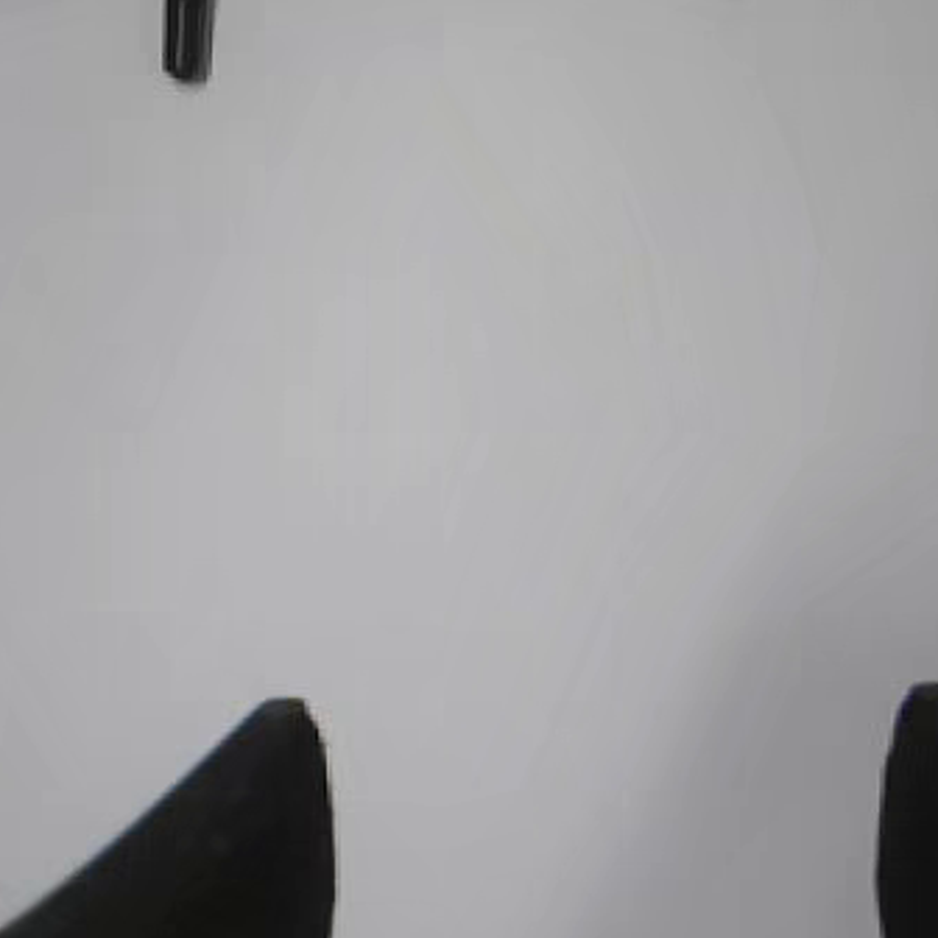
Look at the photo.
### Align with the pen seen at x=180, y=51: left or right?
Left

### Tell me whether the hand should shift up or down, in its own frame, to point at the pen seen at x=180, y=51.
Up

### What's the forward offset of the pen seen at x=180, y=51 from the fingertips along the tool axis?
About 22.2 cm

